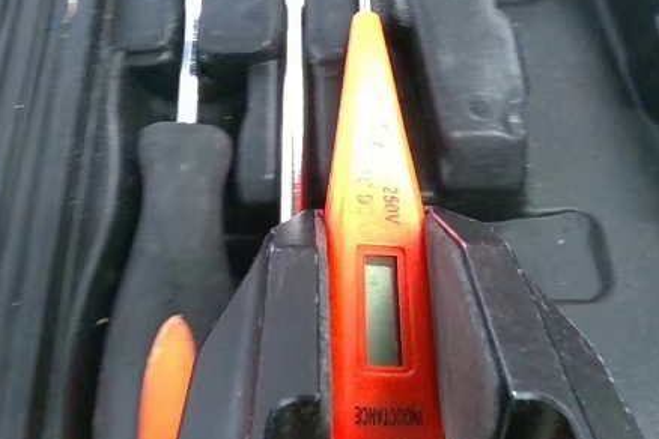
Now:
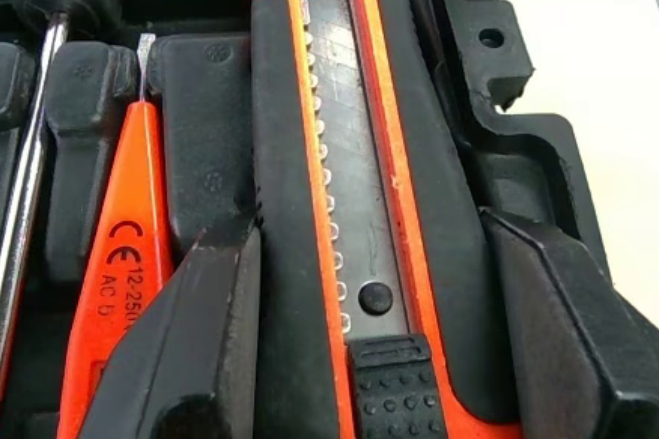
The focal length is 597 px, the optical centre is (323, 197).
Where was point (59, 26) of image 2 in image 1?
out of view
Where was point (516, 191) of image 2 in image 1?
out of view
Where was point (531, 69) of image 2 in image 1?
out of view
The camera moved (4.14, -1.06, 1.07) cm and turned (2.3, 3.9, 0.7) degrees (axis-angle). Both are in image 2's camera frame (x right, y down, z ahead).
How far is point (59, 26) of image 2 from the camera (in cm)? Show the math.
Same point in image 1: out of view, so can't triangulate
Estimated depth ≈ 12.8 cm
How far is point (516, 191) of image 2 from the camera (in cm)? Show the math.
Same point in image 1: out of view, so can't triangulate
Estimated depth ≈ 10.6 cm
